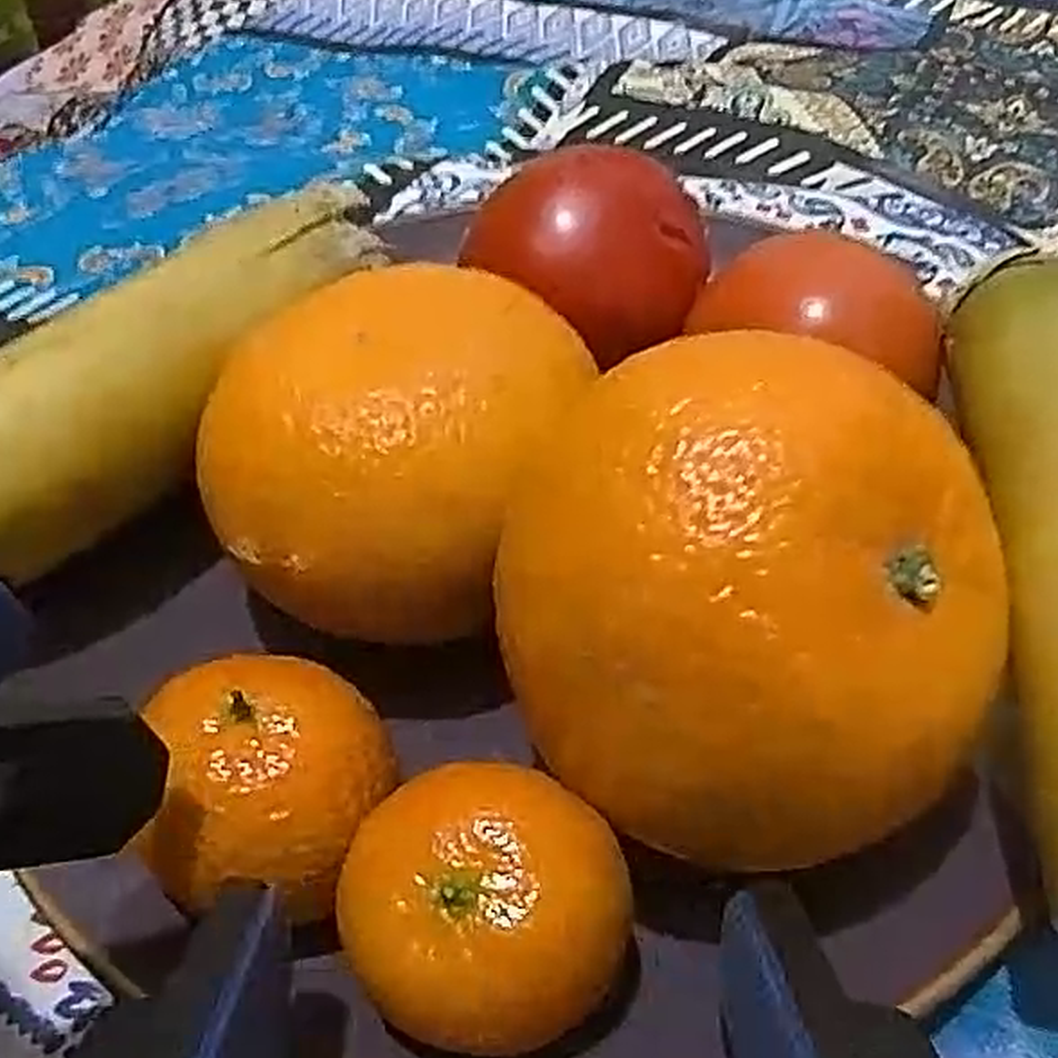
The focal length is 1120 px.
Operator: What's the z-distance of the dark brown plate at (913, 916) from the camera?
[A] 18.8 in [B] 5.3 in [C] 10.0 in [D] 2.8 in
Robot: [B] 5.3 in
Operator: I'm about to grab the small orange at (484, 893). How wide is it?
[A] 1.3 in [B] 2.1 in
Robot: [A] 1.3 in
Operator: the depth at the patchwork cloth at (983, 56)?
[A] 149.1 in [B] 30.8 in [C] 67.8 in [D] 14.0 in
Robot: [D] 14.0 in
